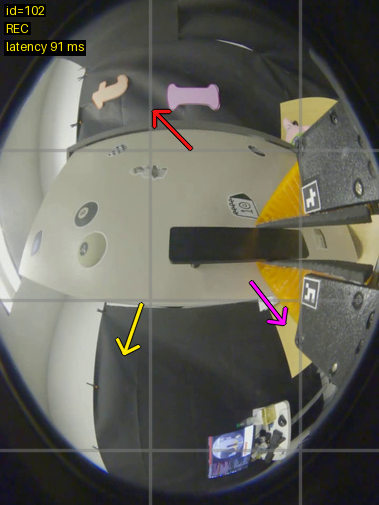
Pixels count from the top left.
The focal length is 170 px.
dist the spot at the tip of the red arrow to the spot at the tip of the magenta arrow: 1.41 m.
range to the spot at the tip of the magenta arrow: 0.74 m.
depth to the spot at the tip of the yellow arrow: 1.01 m.
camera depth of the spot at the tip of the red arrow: 0.64 m.
